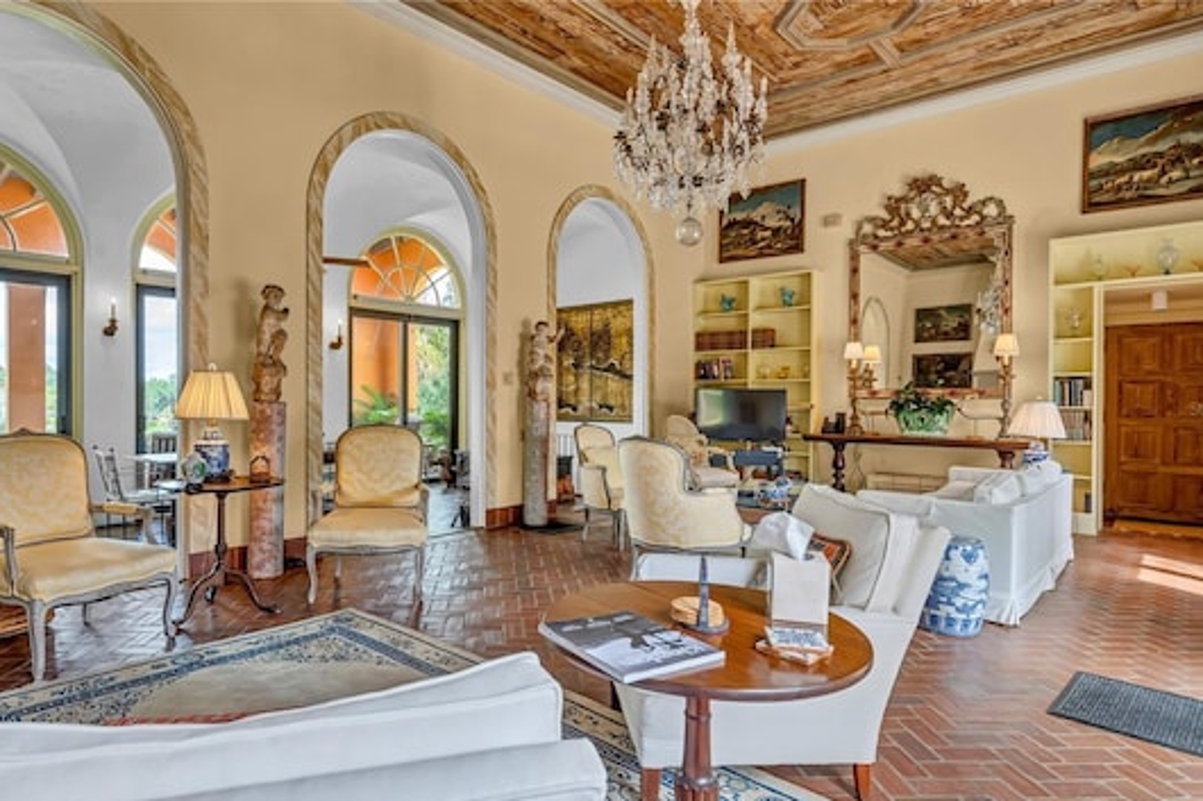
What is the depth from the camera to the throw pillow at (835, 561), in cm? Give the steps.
Opposite edges: (847, 541), (830, 599)
Actual size across the line of sight: about 20.9 cm
Size in the image = sqrt((847 - 830)^2 + (599 - 541)^2) = 60 px
Focal length: about 700 px
Depth = focal length * actual size / size in the image = 700 * 20.9 / 60 = 243.8 cm
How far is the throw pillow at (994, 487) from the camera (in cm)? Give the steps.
Opposite edges: (973, 493), (1022, 491)
Actual size across the line of sight: about 28.2 cm
Size in the image = sqrt((1022 - 973)^2 + (493 - 491)^2) = 49 px
Depth = focal length * actual size / size in the image = 700 * 28.2 / 49 = 402.9 cm
